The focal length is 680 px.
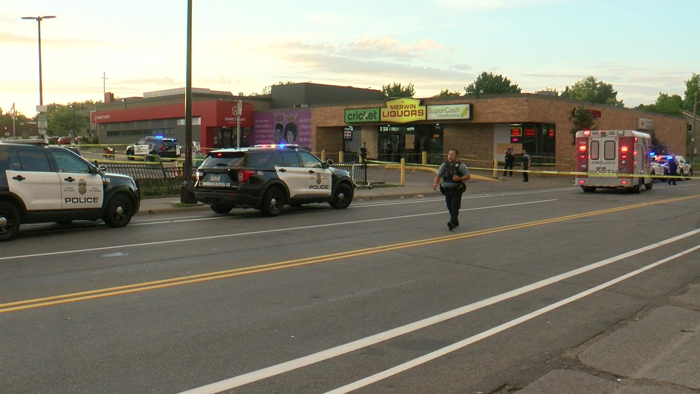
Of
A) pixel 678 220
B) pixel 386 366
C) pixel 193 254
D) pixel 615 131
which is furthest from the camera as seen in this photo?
pixel 615 131

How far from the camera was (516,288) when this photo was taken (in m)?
8.74

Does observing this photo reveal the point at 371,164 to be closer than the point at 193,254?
No

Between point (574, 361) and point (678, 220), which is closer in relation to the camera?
point (574, 361)

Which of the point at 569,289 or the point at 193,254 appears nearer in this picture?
the point at 569,289

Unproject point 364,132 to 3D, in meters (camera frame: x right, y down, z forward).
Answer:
(1.03, -4.64, 49.03)

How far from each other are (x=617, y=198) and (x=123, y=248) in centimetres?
1858

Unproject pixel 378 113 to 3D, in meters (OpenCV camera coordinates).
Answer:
(1.91, -5.65, 45.84)

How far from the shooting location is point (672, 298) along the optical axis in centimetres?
840

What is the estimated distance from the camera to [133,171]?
23.0 m

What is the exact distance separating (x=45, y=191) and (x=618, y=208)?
15786mm

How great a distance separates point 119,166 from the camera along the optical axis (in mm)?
24516

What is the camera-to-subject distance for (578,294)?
8.46 metres

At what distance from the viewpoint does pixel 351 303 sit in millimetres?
7844

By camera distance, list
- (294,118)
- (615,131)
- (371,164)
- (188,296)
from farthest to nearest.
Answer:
1. (294,118)
2. (371,164)
3. (615,131)
4. (188,296)

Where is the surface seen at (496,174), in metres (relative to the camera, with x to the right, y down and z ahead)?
(7.99, -1.21, 37.03)

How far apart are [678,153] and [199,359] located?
69.2 m

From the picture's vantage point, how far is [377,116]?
4591cm

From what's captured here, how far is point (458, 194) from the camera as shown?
1443 cm

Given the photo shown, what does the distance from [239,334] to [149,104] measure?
65.6m

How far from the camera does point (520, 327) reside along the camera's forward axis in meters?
6.93

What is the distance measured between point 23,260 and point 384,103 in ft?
120

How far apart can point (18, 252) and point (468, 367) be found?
8688 millimetres
